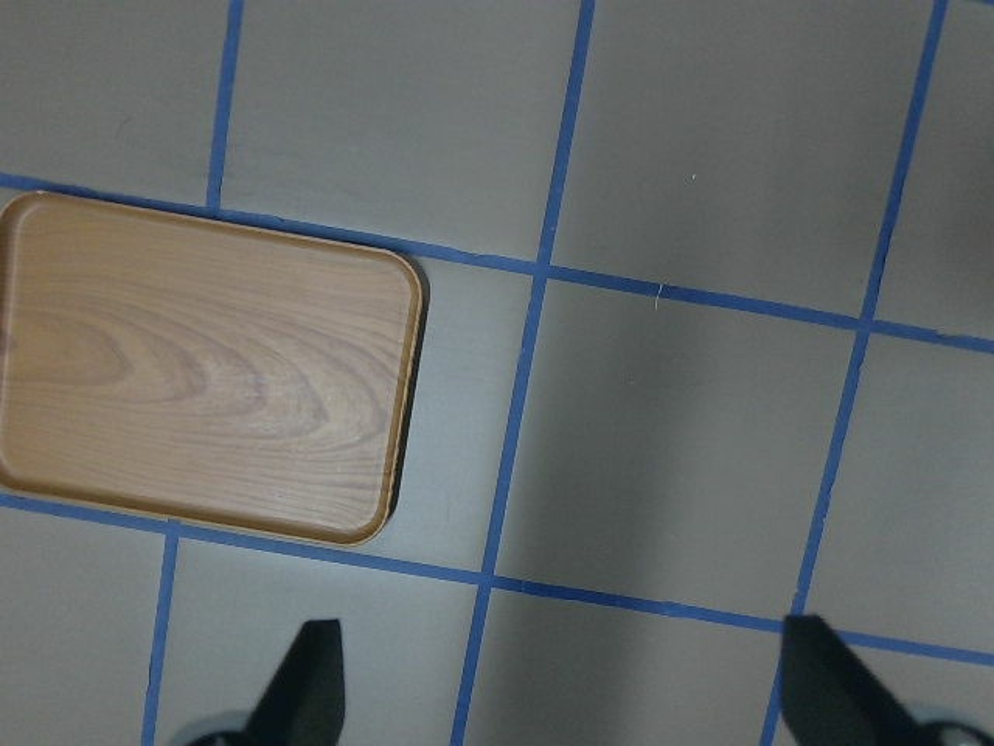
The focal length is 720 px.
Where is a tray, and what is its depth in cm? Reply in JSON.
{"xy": [202, 364], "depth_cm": 53.0}
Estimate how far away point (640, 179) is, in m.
0.518
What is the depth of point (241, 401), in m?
0.533
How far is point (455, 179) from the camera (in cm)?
51.8
